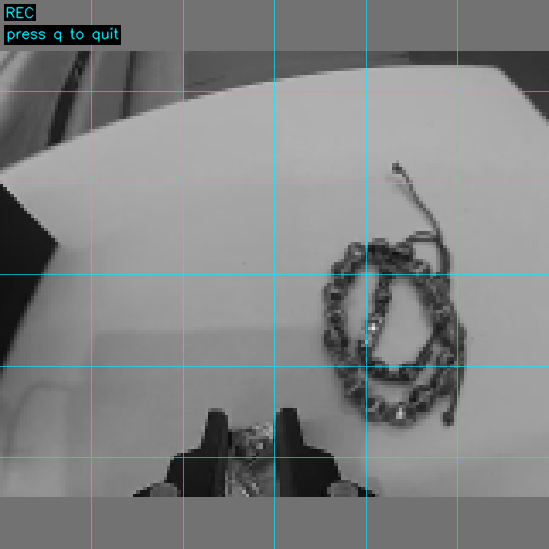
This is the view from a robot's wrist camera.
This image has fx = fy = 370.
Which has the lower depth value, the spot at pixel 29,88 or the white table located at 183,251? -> white table located at 183,251
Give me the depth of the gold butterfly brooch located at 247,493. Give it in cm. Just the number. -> 11.4
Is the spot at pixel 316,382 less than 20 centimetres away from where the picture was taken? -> Yes
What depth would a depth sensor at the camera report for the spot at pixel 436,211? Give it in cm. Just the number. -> 16.4
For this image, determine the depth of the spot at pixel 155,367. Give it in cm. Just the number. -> 14.3
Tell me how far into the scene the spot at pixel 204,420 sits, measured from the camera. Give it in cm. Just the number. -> 13.2
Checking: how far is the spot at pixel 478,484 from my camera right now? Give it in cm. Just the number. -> 10.8
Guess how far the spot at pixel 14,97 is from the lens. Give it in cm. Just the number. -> 34.9
